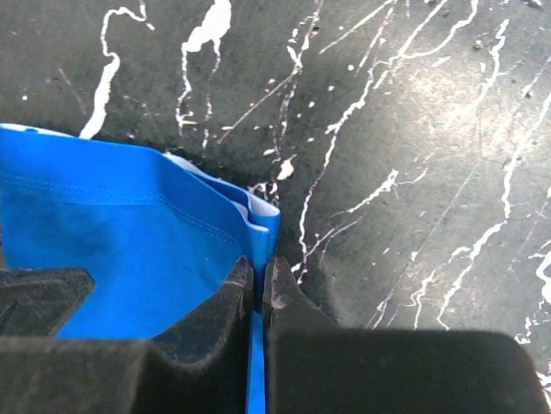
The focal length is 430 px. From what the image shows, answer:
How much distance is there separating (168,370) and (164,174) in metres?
0.162

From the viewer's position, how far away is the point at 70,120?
207 mm

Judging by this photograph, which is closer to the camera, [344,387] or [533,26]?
[344,387]

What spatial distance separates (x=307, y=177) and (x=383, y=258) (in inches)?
2.02

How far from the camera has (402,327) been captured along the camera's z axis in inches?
8.03

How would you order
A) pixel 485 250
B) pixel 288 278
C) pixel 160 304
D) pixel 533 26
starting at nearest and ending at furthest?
pixel 288 278
pixel 533 26
pixel 485 250
pixel 160 304

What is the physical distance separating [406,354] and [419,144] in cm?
16.2

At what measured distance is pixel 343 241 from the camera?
7.82 inches

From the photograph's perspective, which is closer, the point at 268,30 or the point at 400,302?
the point at 268,30

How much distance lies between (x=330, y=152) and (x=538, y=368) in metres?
0.142

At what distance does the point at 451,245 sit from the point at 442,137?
0.159 ft

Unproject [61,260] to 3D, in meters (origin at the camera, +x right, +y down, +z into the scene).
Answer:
(-0.109, 0.027, 0.220)

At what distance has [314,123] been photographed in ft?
0.614

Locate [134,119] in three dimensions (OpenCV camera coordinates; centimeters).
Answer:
(-6.5, -4.0, 20.1)

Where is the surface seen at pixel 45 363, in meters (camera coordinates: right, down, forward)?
(-0.018, 0.012, 0.033)

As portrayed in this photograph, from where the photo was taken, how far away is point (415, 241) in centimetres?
19.3

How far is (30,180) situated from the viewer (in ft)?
0.695

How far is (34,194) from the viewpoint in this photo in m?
0.214

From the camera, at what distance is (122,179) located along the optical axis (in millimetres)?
204

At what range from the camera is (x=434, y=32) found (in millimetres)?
170

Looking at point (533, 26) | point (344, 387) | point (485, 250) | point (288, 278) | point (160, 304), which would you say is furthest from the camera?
point (160, 304)
